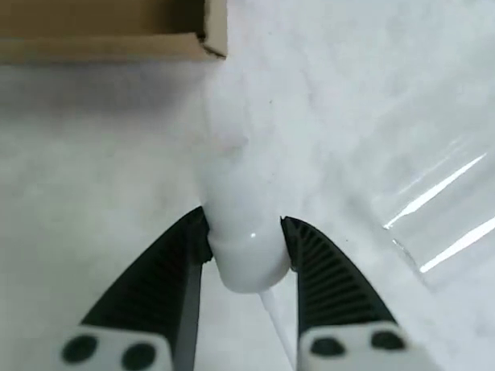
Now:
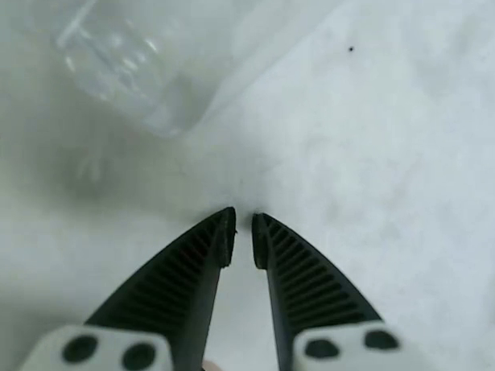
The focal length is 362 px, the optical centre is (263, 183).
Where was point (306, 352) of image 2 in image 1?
on the gripper
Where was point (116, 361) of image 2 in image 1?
on the gripper
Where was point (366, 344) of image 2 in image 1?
on the gripper
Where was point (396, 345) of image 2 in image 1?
on the gripper
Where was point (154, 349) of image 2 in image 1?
on the gripper
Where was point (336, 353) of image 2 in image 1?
on the gripper
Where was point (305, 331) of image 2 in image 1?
on the gripper
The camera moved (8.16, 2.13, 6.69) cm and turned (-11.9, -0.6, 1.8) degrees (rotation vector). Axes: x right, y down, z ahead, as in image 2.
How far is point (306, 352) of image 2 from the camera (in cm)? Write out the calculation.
Same point in image 1: it moves with the camera, so can't triangulate
Depth ≈ 7.4 cm
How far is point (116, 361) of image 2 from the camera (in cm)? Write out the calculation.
Same point in image 1: it moves with the camera, so can't triangulate
Depth ≈ 7.0 cm
